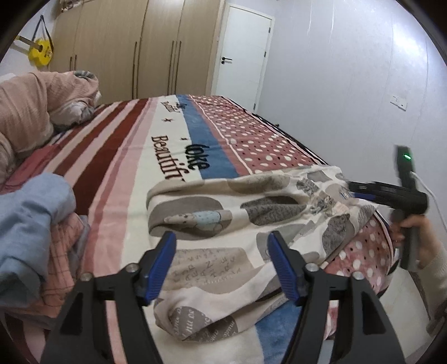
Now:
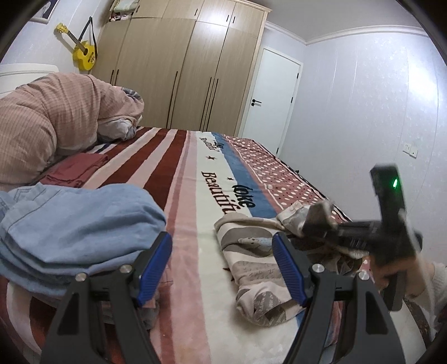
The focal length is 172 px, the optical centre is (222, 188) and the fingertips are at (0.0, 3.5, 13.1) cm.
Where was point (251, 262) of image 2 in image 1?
[183, 250]
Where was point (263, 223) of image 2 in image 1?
[204, 188]
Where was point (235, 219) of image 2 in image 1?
[165, 189]
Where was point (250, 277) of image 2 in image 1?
[173, 277]
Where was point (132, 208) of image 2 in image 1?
[15, 207]
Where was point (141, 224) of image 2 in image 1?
[15, 225]
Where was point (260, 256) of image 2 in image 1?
[202, 237]
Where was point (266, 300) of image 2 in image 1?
[182, 321]
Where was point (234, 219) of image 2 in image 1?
[164, 190]
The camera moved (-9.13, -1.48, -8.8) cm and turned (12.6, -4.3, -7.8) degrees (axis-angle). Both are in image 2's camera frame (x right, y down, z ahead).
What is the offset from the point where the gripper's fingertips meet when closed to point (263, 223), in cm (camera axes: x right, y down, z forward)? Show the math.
Match in image 1: (204, 188)
Lens distortion: small
Corrected for the turn = (204, 188) rotated by (-12.6, 4.3, 7.8) degrees = (214, 225)
Shift in x = 214 - 263 = -49 px
Pixels from centre = 214 - 222 = -8 px
Depth = (focal length * move right - pixels from centre * move ahead) / shift = (172 * (-9.13) - (-8) * (-8.8)) / (-49) = (-1570.36 - 70.4) / (-49) = -1640.76 / (-49) = 33.5 cm
Right of the camera ~ 8.4 cm
Down from the camera ~ 7.0 cm
Offset = (right, down, depth) - fingertips = (8.4, 7.0, 33.5) - (0.0, 3.5, 13.1) = (8.4, 3.5, 20.4) cm
Is that point where the fingertips would close? no
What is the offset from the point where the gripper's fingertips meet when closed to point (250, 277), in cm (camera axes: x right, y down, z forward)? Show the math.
Match in image 1: (173, 277)
Lens distortion: too large to triangulate
Estimated depth ~ 22.1 cm
Right of the camera ~ 4.0 cm
Down from the camera ~ 12.8 cm
Offset = (right, down, depth) - fingertips = (4.0, 12.8, 22.1) - (0.0, 3.5, 13.1) = (4.0, 9.3, 9.0) cm
Is that point where the fingertips would close? no
